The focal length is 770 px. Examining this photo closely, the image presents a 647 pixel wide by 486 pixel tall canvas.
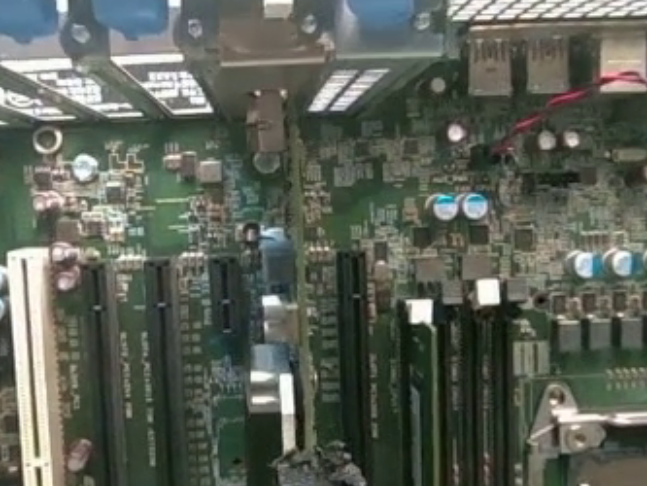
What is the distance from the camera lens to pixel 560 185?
24.9 cm

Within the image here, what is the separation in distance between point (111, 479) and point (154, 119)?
0.387 ft

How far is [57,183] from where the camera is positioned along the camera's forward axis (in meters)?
0.242

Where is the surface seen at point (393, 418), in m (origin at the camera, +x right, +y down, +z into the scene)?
(0.023, 0.058, 0.254)

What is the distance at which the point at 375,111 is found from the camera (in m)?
0.249

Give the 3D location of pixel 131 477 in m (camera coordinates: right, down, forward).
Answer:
(-0.064, 0.078, 0.249)

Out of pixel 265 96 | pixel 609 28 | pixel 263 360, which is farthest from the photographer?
pixel 609 28

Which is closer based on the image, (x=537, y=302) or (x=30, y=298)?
(x=30, y=298)

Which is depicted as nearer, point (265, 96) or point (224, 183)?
point (265, 96)

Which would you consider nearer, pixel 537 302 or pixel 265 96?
pixel 265 96

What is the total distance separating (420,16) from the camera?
139mm

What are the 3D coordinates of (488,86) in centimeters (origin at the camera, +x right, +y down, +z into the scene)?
(5.0, -4.7, 23.6)

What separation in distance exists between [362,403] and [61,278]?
0.105 metres

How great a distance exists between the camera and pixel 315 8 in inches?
5.43

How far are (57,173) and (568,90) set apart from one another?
0.162m

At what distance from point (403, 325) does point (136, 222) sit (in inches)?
3.63

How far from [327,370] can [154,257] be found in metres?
0.068

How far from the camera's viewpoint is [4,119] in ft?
0.725

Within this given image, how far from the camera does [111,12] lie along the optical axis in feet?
0.412

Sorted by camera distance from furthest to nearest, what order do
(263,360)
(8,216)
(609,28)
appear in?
(8,216)
(609,28)
(263,360)

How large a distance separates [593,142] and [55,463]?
0.202 m

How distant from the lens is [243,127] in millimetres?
245

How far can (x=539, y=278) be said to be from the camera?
0.841 ft
